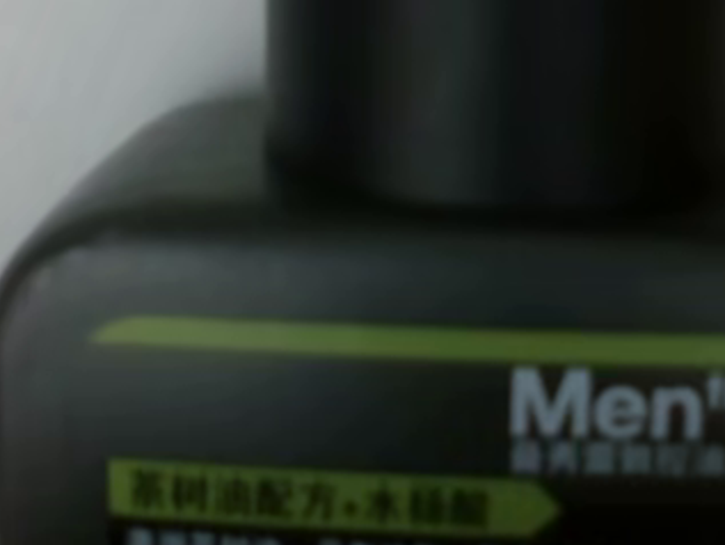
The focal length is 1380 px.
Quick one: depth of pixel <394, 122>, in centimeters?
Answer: Maybe 7.1 cm.
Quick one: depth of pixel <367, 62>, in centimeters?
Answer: Maybe 7.1 cm.
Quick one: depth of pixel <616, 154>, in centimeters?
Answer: Maybe 7.0 cm.
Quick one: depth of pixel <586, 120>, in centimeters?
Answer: Maybe 6.9 cm.
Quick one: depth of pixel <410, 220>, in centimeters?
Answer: Maybe 6.8 cm.
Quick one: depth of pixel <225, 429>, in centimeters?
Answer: Maybe 7.0 cm.
